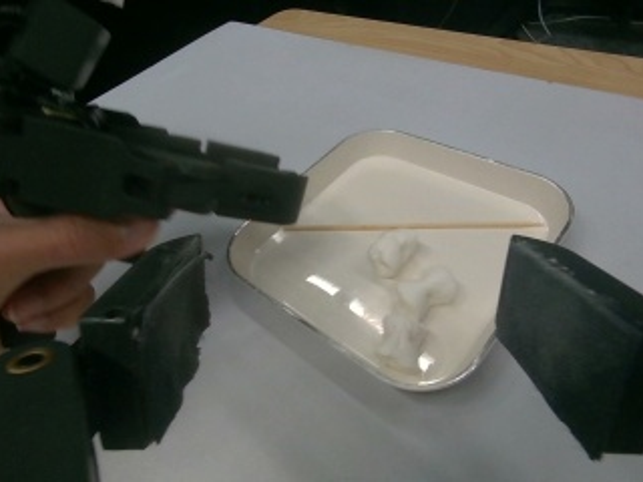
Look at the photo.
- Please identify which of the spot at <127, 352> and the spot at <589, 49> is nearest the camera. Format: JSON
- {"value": "spot at <127, 352>"}
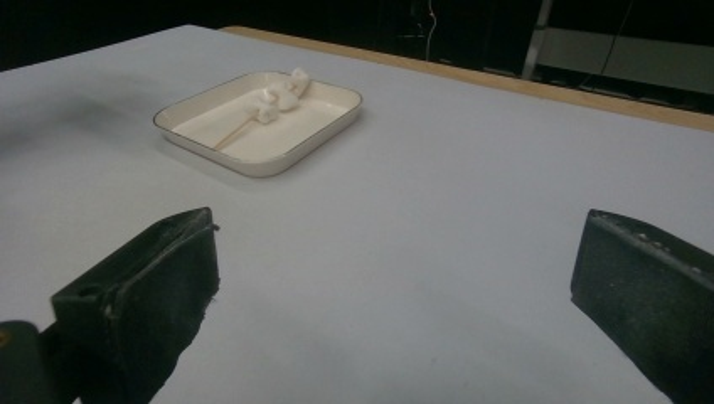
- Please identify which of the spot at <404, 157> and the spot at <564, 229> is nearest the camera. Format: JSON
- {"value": "spot at <564, 229>"}
